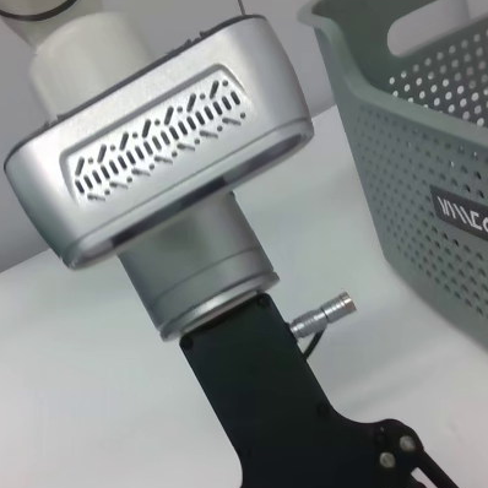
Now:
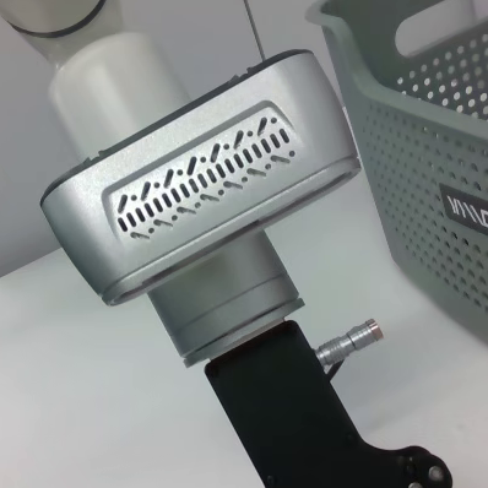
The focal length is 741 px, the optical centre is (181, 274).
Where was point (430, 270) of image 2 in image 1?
[422, 270]
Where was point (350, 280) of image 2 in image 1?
[342, 279]
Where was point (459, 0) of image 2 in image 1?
[452, 0]
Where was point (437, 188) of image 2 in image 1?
[427, 189]
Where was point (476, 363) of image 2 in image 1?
[466, 362]
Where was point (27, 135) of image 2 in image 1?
[21, 134]
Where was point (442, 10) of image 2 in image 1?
[435, 8]
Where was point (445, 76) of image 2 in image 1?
[437, 76]
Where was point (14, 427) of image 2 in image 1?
[8, 426]
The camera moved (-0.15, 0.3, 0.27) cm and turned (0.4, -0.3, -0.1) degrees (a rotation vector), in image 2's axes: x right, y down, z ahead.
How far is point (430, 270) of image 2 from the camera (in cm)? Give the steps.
Match in image 1: (422, 270)
Lens distortion: small
Corrected for the turn = (422, 270) rotated by (-0.4, 0.3, 0.1) degrees = (426, 276)
Disparity in y = 276 − 270 = 6 px, too small to triangulate
Depth ≈ 46.9 cm
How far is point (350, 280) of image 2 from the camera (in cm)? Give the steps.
Match in image 1: (342, 279)
Lens distortion: small
Corrected for the turn = (342, 279) rotated by (-0.4, 0.3, 0.1) degrees = (346, 284)
Disparity in x = 346 − 350 = -4 px, too small to triangulate
Depth ≈ 55.1 cm
